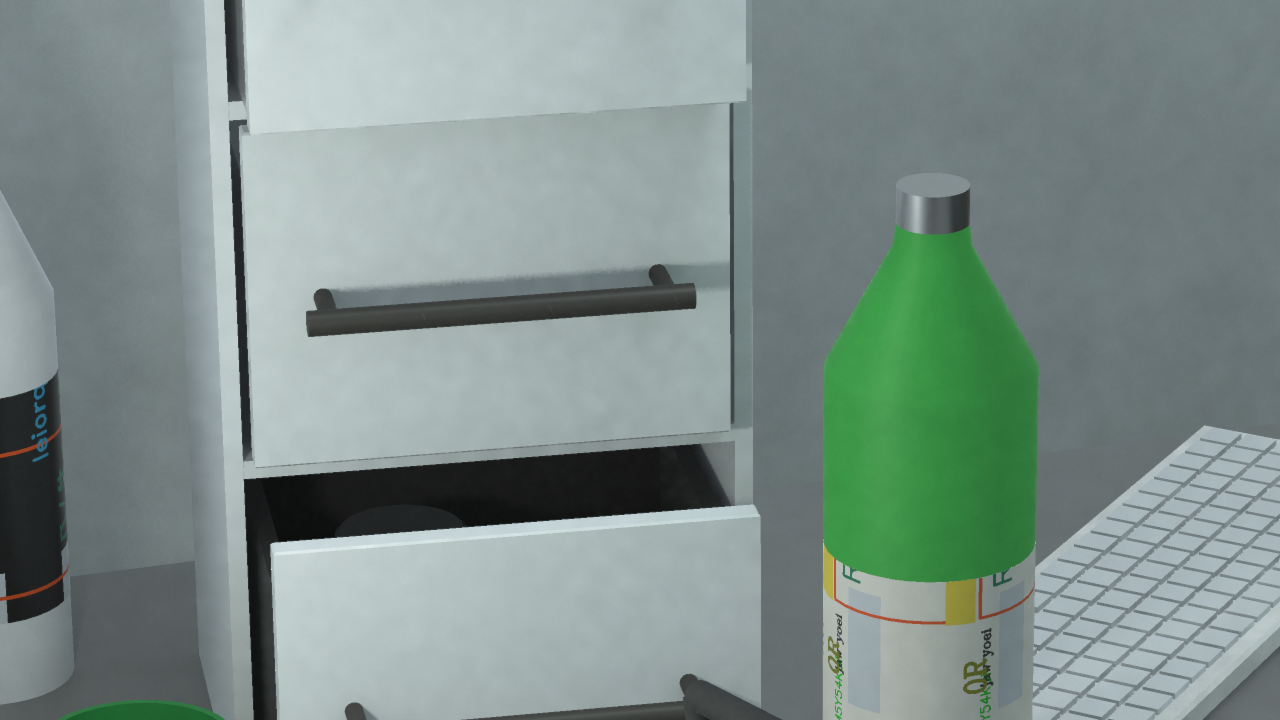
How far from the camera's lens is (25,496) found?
2.339m

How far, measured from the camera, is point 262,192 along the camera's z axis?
7.021ft

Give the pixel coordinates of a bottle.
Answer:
[930,482]

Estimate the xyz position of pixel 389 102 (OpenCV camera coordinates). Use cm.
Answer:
(-10.2, -10.5, 209.7)

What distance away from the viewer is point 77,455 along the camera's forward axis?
2.829m

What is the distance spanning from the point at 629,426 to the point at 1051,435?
0.832m

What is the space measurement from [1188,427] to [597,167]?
937 mm

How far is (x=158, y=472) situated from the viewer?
2847 millimetres

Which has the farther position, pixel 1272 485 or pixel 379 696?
pixel 1272 485

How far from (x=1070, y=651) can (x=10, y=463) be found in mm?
491

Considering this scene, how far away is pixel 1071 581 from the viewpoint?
244.8cm

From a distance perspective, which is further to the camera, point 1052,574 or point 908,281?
point 1052,574

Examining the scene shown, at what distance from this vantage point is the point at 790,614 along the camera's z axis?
96.58 inches

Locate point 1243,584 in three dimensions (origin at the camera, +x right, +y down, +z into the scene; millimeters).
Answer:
(285, 106, 2438)

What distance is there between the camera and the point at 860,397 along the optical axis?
6.847 ft

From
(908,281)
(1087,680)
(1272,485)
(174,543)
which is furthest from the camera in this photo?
(174,543)

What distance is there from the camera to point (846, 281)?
9.610ft

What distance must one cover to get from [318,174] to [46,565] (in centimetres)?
30.9
